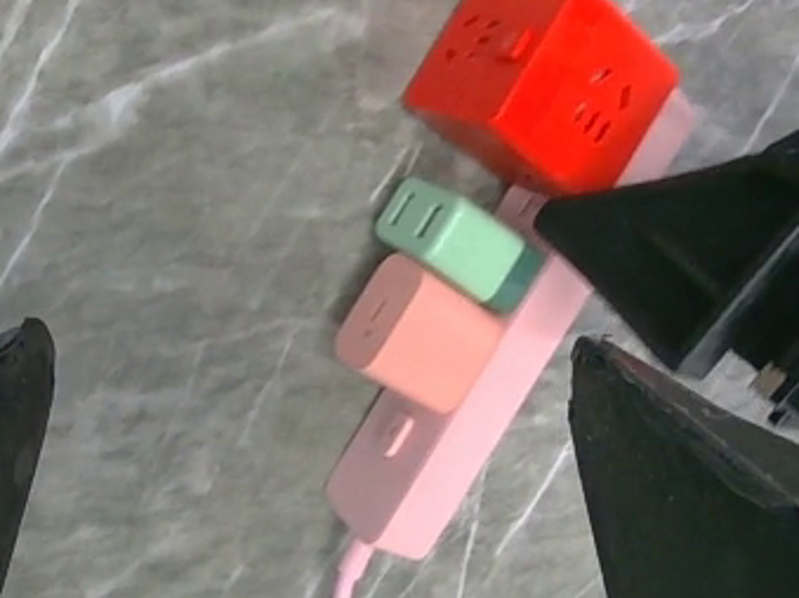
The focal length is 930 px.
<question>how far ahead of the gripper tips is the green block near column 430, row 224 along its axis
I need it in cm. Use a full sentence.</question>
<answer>Looking down the gripper's axis, the fingertips are behind the green block near column 430, row 224 by 12.3cm.</answer>
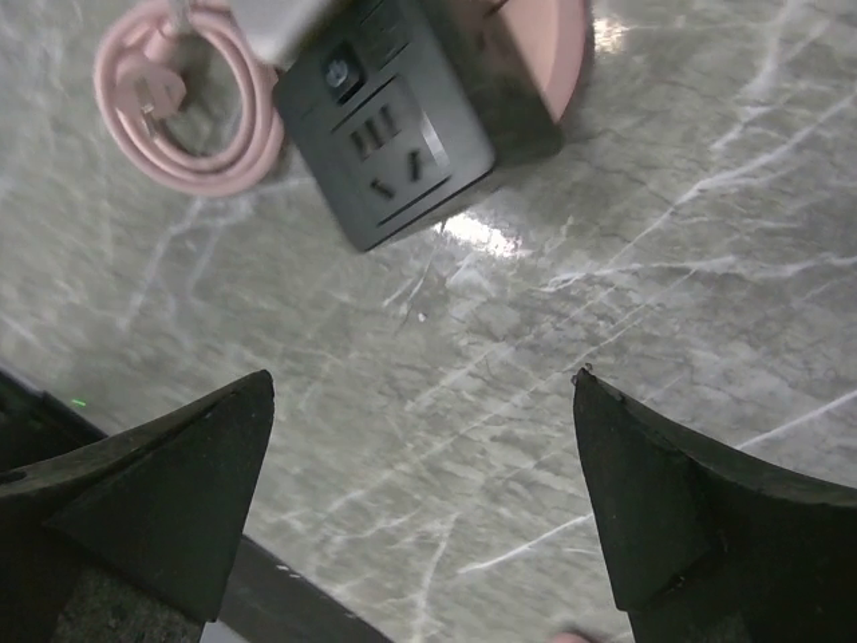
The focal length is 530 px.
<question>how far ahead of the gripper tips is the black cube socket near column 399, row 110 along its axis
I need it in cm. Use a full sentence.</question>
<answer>Looking down the gripper's axis, the fingertips are behind the black cube socket near column 399, row 110 by 6.4cm.</answer>
